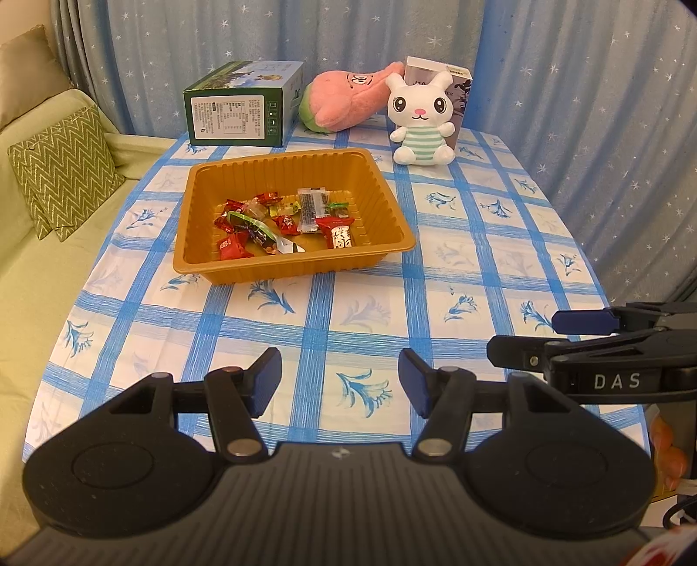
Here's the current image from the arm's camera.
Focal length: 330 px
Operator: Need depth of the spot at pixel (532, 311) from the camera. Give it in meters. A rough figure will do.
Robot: about 0.39 meters
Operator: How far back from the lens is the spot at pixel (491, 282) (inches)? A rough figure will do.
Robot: about 16 inches
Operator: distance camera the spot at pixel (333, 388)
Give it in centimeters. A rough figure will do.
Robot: about 31 centimeters
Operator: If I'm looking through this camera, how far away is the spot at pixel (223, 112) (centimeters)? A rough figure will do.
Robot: about 54 centimeters
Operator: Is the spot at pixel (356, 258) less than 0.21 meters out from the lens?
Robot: no
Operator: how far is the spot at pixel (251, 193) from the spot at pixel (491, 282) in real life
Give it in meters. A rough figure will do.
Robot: about 0.37 meters
